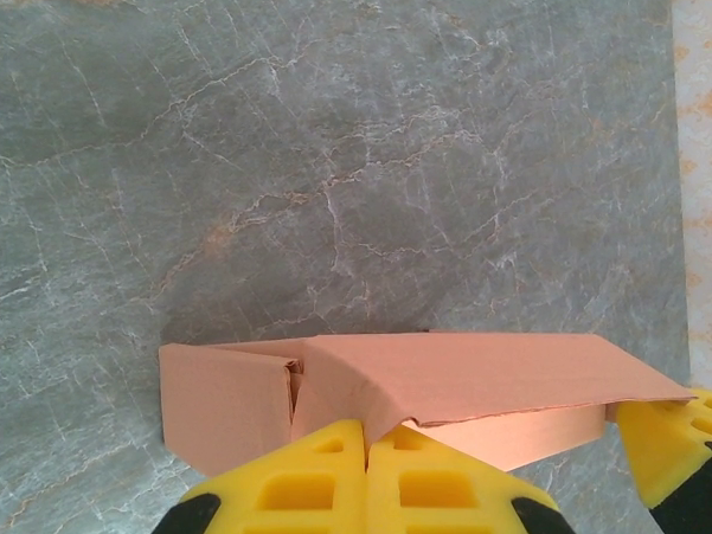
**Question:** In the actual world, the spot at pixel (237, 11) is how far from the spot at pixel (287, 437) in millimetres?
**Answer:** 185

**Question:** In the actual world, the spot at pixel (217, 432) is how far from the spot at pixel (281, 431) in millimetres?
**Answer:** 39

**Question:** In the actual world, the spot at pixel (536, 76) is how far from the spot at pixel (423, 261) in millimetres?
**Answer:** 190

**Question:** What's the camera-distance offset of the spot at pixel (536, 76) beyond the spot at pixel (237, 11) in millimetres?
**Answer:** 147

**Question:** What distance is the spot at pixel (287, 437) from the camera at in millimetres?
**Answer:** 118

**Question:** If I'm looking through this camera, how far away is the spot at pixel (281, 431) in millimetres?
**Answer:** 119

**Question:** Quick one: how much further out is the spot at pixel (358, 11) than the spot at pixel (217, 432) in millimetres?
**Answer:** 102

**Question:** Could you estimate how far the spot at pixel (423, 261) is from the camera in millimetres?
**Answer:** 276

